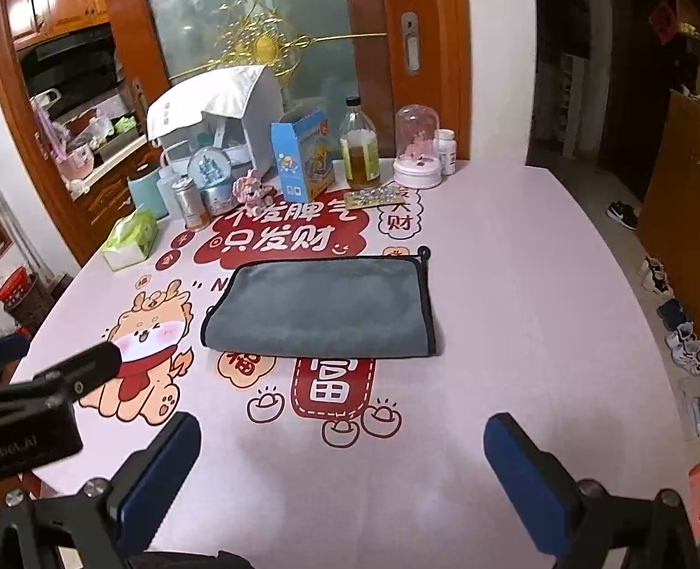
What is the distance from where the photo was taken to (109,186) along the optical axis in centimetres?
142.2

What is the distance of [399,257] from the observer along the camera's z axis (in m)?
0.519

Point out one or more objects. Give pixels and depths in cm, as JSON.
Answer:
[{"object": "smooth printed tablecloth", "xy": [507, 323], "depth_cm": 41.2}]

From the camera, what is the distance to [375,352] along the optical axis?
38.8cm

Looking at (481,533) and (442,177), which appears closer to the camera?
(481,533)

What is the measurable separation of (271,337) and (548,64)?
3.307 meters

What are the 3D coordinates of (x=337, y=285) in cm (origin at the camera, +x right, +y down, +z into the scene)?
(-1.9, 0.2, 48.5)

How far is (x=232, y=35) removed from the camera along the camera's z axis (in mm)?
675

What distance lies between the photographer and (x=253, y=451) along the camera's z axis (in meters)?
0.323

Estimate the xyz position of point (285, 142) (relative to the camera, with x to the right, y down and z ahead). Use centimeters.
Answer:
(-12.3, -27.6, 60.5)

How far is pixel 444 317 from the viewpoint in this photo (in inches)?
16.95

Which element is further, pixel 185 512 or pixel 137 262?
pixel 137 262

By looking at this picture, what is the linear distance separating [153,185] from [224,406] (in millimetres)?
603

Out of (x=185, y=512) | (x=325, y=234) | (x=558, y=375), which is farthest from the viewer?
(x=325, y=234)

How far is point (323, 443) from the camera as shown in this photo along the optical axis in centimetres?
32.5

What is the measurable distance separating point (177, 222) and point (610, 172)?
3.562 meters

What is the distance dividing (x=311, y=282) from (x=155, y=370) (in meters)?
0.265

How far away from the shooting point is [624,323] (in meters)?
0.382
